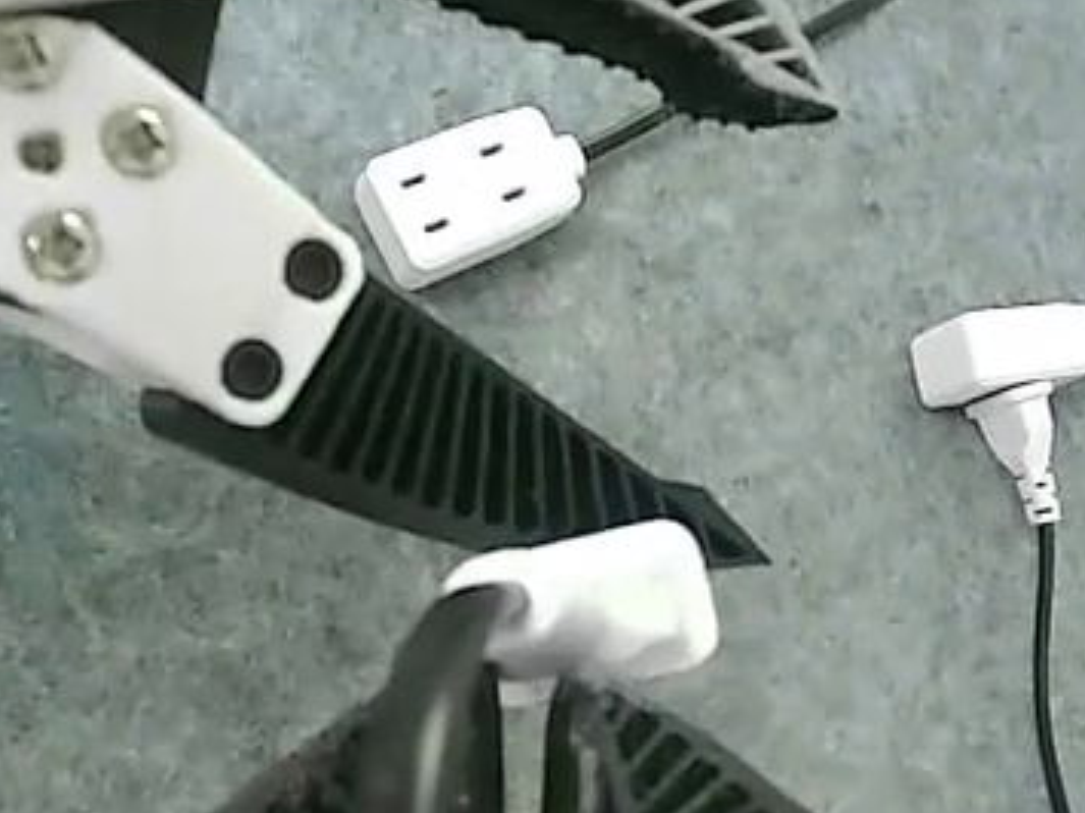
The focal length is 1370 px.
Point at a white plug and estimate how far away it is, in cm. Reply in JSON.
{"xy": [600, 606], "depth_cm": 11.9}
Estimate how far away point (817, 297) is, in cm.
38.1
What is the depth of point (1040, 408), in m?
0.373
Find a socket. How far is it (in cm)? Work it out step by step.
Pixel: (472, 191)
Opposite edges: (372, 234), (580, 145)
Size in the image = √((580 - 372)² + (234 - 145)²) = 226 px
Physical size ≈ 5.8 cm
Distance from the camera = focal length × physical size / size in the image = 1370 × 5.8 / 226 = 35.2 cm
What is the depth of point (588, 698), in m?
0.121
